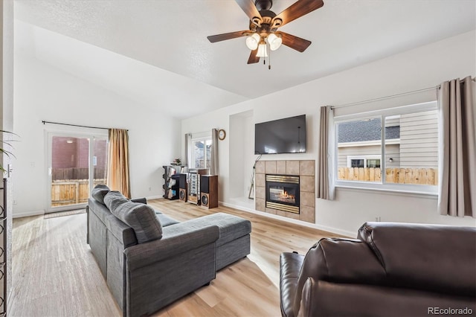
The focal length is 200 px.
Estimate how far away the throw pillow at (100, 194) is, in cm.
237.1
